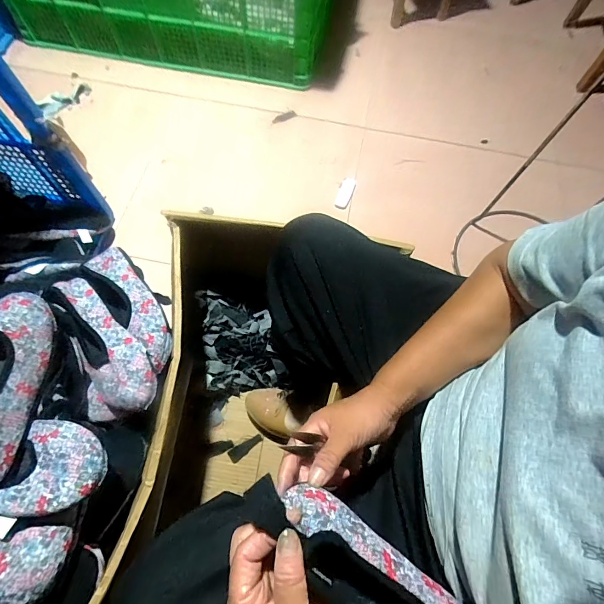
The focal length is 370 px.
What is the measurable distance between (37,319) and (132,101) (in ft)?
3.485

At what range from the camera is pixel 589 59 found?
1.557 meters

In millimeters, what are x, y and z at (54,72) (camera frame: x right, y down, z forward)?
(-929, -860, 1371)

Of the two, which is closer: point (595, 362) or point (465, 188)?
point (595, 362)

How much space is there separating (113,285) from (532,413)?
24.02 inches

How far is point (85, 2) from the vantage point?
1.226 metres

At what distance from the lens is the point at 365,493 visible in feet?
1.388

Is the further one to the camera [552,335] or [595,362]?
[552,335]

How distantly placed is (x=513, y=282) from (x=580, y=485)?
0.193 meters

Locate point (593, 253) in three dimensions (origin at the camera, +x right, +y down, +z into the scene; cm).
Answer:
(22.4, -3.7, 28.1)

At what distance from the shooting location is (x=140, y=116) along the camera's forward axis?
1.271 m

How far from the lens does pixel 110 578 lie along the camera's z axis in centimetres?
44.9

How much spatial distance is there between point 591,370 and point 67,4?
175.4cm

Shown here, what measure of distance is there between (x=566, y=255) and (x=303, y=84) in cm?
120.6

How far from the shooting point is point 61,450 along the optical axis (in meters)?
0.448

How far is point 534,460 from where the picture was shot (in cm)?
26.2

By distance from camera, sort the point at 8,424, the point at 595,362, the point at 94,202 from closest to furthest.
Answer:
the point at 595,362, the point at 8,424, the point at 94,202

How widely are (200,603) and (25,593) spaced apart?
24.4 cm

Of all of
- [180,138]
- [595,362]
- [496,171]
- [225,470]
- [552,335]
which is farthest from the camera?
[180,138]

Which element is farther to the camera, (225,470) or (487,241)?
(487,241)

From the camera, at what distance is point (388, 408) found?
0.384 metres

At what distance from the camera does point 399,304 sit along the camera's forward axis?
489 mm

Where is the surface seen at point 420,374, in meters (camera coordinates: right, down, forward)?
(0.127, 0.078, 0.394)
